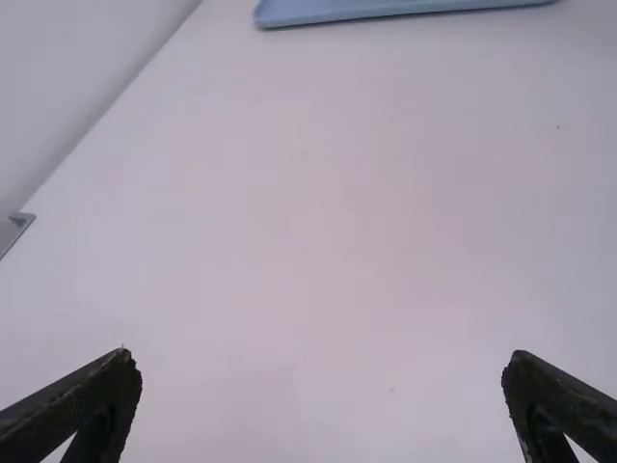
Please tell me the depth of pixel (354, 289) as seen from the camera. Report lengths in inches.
Around 9.7 in
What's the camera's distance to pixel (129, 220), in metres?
Around 0.337 m
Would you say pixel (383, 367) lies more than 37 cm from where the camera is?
No
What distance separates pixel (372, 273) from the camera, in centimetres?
Around 25.1 cm
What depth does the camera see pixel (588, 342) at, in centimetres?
Around 19.8 cm
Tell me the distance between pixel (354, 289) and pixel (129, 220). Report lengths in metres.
Around 0.219 m
